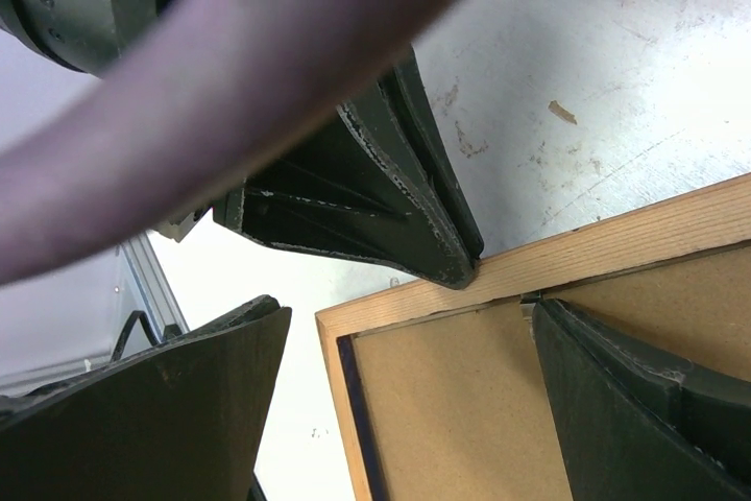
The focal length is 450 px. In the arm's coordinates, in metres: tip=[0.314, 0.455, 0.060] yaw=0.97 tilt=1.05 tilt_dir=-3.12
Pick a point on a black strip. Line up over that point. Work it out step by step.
Black strip: at (344, 341)
Going straight down, the gripper lands at: (481, 290)
Error right in the image ≈ -0.073 m
Error up in the image ≈ -0.035 m
Image right, in the arm's axes = (cos(yaw), sin(yaw)) = (cos(0.97), sin(0.97)) = (0.565, 0.825)
Image up, in the arm's axes = (-sin(yaw), cos(yaw)) = (-0.825, 0.565)
Move = error right × image right + error up × image up = -0.073 × (0.565, 0.825) + (-0.035) × (-0.825, 0.565) = (-0.012, -0.080) m
Goal = tip + move = (0.314, 0.455) + (-0.012, -0.080) = (0.302, 0.375) m
Distance to move = √((-0.012)² + (-0.080)²) = 0.081 m
Lined up already (within 0.02 m)? 0.081 ≥ 0.02, so no
